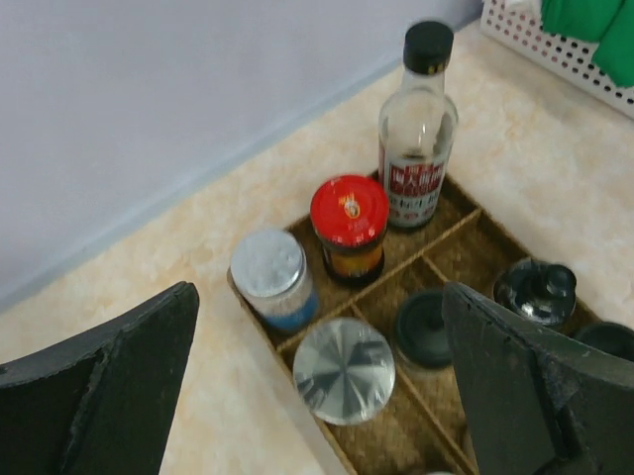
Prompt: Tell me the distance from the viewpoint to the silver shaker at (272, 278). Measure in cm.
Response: 32.6 centimeters

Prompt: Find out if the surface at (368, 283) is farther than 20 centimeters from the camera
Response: Yes

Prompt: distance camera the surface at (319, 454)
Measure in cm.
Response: 40.8 centimeters

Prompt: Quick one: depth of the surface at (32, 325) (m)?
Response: 0.498 meters

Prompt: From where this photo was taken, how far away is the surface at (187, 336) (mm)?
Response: 139 millimeters

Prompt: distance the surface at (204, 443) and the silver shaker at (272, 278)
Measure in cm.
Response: 21.5 centimeters

